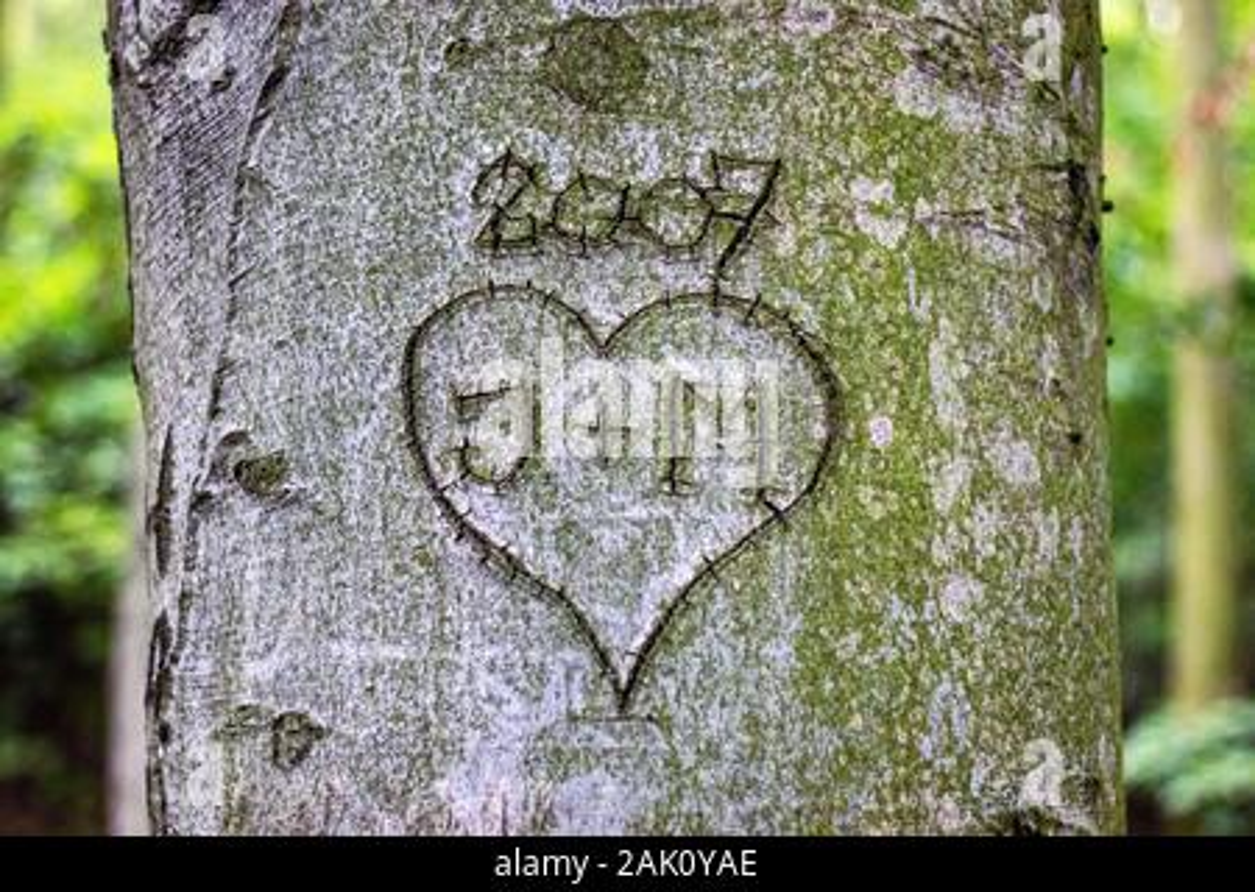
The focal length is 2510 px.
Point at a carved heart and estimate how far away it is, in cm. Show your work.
Position in the image: (617, 447)
Endpoints: (411, 436), (829, 458)
Size in the image = √((829 − 411)² + (458 − 436)²) = 419 px
Actual size ≈ 17.5 cm
Distance = focal length × actual size ÷ size in the image = 2510 × 17.5 ÷ 419 = 104.8 cm
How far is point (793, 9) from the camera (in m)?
1.073
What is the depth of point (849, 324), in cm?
105.8
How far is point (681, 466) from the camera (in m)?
1.042
